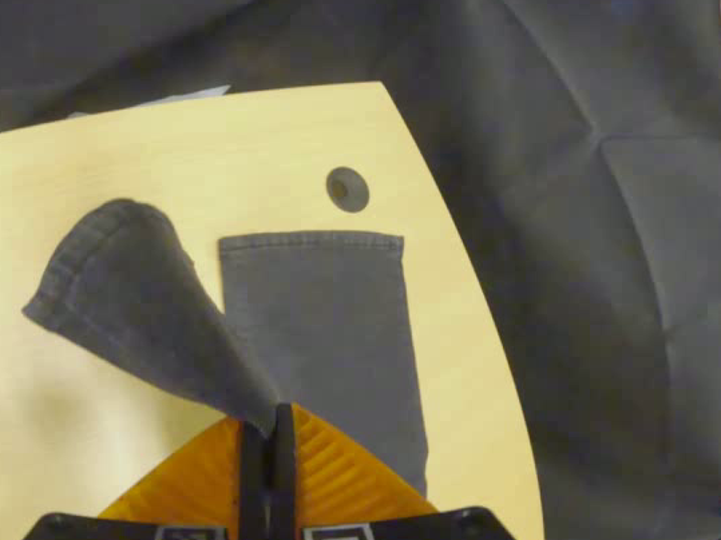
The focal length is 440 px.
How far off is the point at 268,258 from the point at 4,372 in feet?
0.991

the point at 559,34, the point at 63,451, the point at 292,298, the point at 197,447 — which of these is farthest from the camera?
the point at 559,34

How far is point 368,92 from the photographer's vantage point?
633mm

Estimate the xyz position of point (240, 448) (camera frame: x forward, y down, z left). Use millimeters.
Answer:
(108, 58, 31)

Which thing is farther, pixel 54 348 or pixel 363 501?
pixel 54 348

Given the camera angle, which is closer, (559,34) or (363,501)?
(363,501)

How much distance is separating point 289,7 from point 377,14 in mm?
355

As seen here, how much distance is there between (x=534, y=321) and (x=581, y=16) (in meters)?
0.603

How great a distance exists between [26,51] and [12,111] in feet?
0.980

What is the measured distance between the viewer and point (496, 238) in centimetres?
77.7

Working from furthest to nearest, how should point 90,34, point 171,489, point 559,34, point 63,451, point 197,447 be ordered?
point 90,34, point 559,34, point 63,451, point 197,447, point 171,489

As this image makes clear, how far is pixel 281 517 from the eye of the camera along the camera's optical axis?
0.080 m

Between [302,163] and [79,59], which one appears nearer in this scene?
[302,163]

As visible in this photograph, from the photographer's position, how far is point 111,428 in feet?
1.052

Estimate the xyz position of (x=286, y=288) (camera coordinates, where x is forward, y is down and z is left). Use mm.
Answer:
(460, 23, 79)

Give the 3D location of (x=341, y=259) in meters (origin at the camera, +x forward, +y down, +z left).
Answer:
(0.511, -0.013, 0.022)

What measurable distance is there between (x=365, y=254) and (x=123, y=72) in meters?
1.069

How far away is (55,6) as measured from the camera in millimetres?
602

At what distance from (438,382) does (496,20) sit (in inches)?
27.47

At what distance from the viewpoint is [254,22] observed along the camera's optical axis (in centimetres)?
105.3

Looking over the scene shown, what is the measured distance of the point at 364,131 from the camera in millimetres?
600

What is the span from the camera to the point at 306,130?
0.535 meters

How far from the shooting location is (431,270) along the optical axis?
0.602 meters
